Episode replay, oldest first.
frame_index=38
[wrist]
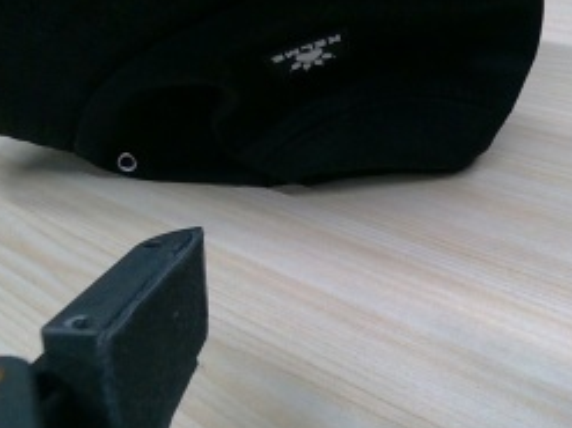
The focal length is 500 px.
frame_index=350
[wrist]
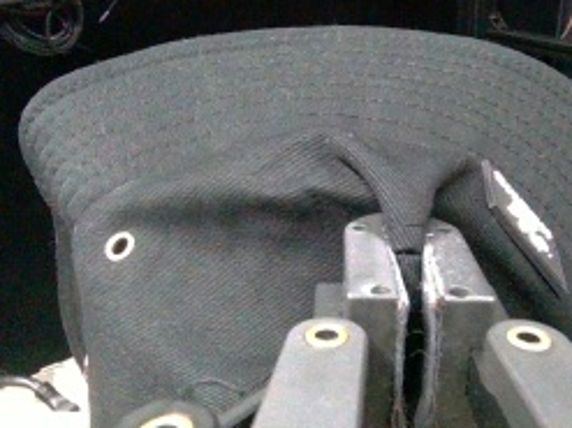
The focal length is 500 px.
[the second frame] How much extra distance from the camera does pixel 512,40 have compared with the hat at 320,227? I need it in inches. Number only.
45
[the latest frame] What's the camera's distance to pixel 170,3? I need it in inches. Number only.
42
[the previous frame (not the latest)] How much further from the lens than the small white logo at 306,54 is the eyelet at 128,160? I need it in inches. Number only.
2
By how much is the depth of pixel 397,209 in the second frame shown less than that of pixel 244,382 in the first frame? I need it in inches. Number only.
2
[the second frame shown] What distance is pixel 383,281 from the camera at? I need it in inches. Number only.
3
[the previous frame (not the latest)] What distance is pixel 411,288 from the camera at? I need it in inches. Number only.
7
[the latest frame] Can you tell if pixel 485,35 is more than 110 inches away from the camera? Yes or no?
no
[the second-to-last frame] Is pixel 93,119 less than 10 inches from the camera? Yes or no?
yes
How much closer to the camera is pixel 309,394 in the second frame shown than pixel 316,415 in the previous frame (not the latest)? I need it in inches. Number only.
3
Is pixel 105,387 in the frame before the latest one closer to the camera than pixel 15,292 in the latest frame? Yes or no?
yes
